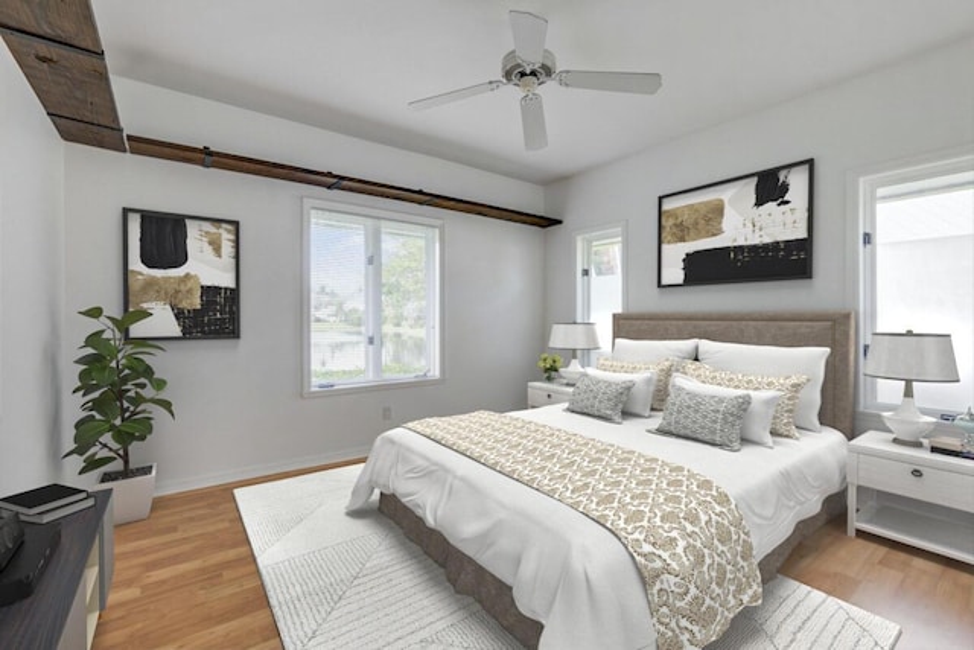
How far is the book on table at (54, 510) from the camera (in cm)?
156.9
